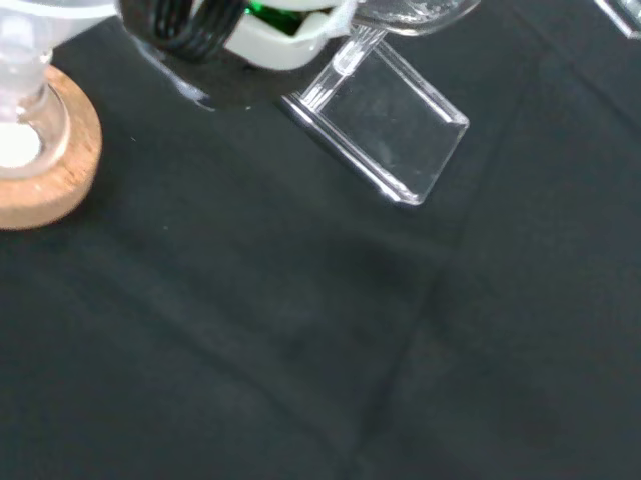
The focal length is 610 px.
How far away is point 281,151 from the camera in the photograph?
378 mm

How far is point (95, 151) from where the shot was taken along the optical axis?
29.4 cm

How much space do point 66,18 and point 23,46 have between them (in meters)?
0.035

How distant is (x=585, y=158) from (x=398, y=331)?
25.6 centimetres

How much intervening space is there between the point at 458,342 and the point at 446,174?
121 mm

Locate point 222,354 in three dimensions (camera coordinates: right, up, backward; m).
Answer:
(-0.053, -0.060, -0.320)

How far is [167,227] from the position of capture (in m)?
0.328

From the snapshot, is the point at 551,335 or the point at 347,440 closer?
the point at 347,440

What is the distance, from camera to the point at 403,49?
1.495ft

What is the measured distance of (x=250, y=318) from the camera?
1.094 ft

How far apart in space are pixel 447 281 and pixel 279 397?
14.3cm

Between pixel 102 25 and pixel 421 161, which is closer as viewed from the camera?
pixel 102 25

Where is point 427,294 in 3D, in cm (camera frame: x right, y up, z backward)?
(6.7, -3.5, -39.4)

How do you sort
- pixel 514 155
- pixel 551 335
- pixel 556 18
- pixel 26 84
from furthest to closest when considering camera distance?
1. pixel 556 18
2. pixel 514 155
3. pixel 551 335
4. pixel 26 84

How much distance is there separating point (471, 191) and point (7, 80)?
308 mm

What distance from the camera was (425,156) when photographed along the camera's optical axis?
431 mm

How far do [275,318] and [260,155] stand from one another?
100mm

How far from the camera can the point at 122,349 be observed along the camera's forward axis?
299mm

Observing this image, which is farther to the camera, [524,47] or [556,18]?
[556,18]

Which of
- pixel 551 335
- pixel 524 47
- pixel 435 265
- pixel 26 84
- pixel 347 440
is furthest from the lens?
pixel 524 47

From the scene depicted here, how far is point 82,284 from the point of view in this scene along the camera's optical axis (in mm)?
300

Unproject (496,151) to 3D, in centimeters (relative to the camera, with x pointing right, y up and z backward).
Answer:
(13.1, 6.8, -46.8)

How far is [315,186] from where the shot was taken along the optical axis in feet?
1.250
